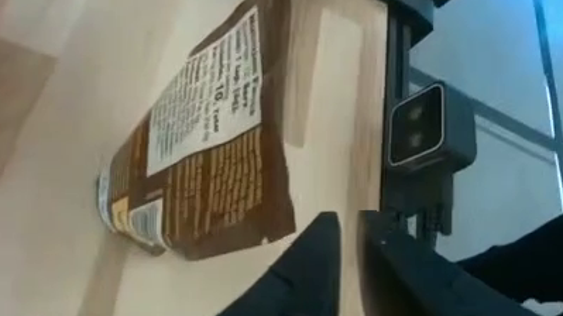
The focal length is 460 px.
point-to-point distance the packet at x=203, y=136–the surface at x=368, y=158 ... 15.6 cm
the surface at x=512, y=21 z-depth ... 195.8 cm
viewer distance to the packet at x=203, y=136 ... 14.6 cm
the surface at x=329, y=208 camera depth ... 25.5 cm
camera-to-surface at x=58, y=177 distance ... 20.1 cm
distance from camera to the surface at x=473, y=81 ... 166.3 cm
